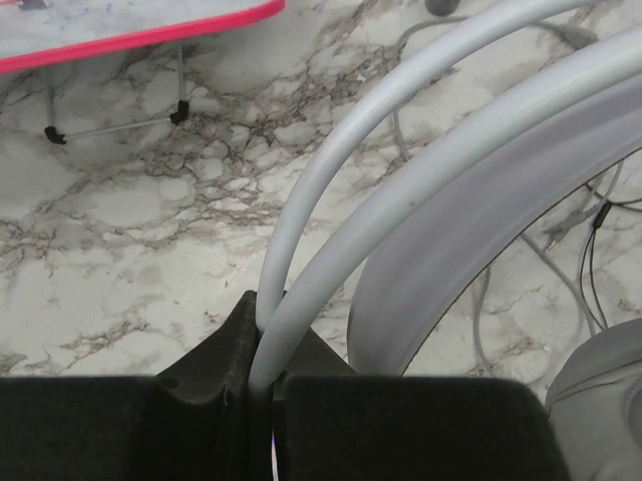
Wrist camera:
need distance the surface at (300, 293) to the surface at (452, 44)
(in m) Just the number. 0.060
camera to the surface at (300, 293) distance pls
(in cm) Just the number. 8.2
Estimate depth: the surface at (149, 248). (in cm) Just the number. 43.6
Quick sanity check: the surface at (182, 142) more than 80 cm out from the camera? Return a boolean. false
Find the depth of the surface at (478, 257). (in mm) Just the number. 89
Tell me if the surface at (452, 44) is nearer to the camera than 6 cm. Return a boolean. false
